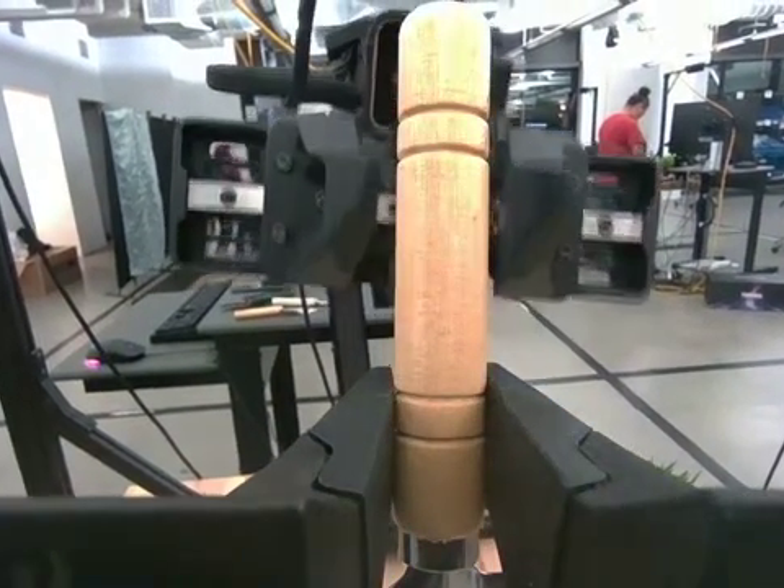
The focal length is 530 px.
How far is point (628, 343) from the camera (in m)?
3.481
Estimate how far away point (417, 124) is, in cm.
9.4
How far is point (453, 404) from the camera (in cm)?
9.2
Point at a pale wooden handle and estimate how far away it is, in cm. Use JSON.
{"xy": [445, 33], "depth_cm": 9.3}
